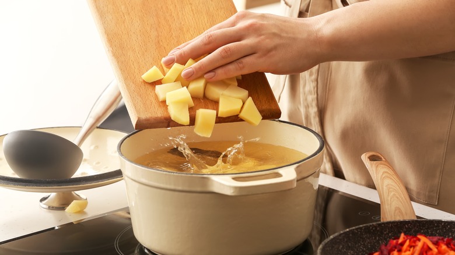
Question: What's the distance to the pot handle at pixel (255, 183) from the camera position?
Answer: Around 82 cm

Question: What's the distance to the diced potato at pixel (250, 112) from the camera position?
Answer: Around 100 cm

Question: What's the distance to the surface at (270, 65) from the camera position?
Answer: Around 105 cm

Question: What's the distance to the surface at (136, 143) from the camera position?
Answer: Around 97 cm

